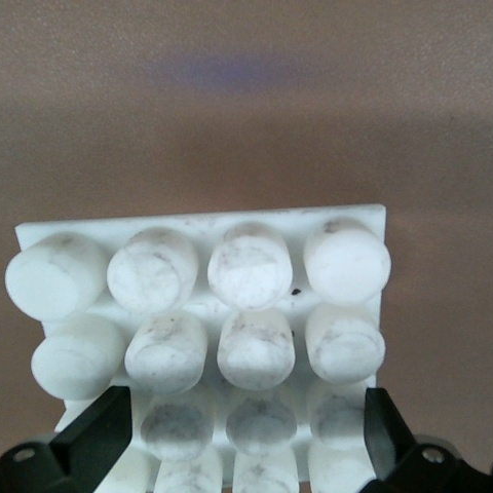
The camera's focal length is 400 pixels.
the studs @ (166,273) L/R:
left
